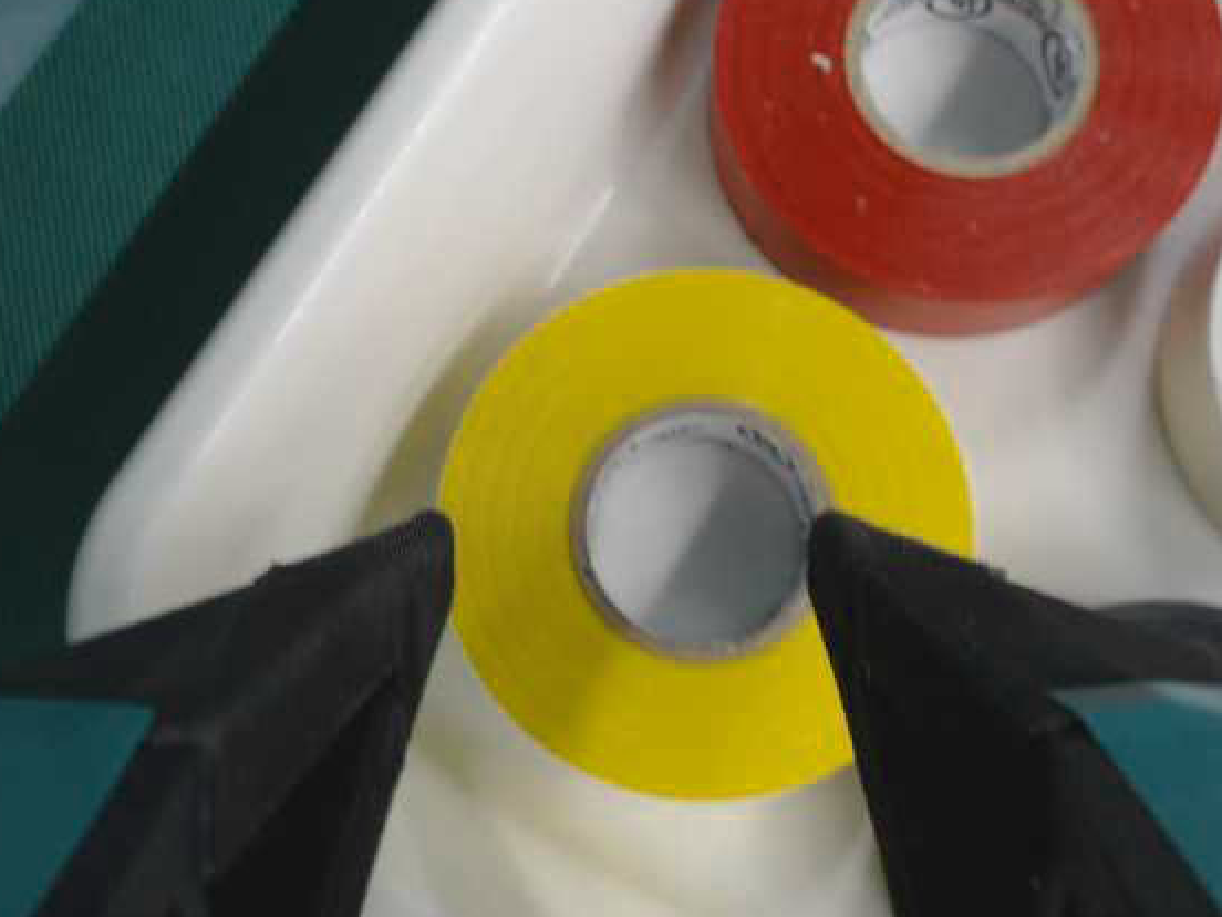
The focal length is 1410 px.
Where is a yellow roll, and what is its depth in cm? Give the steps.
Position in the image: (563, 614)
Opposite edges: (557, 759), (822, 298)
Size in pixels = √((822 - 557)² + (759 - 298)²) = 532 px
Actual size ≈ 7.4 cm
Depth = focal length × actual size / size in pixels = 1410 × 7.4 / 532 = 19.6 cm
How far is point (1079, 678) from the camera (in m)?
0.092
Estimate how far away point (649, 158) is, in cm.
22.5
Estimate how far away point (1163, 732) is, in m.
0.083
